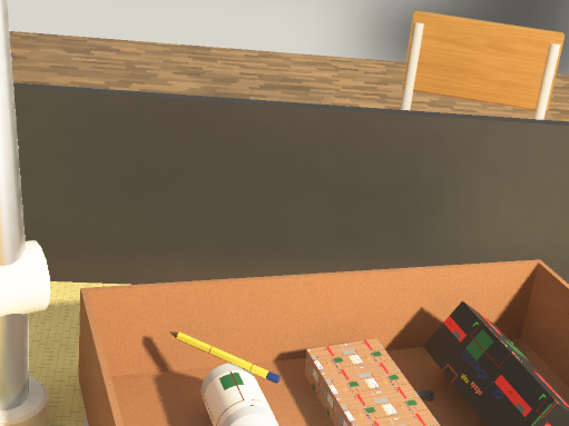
When you look at this photo, can you tell me which of the two, the surface at (529, 322) or the pencil at (226, 356), is positioned farther away from the camera that took it? surface at (529, 322)
How far is the box at (369, 402) from where the picture was taken, in cm? A rough figure will do. 107
Checking: how far is the surface at (225, 228) from my camera right now, in cm? A rough figure will do. 140
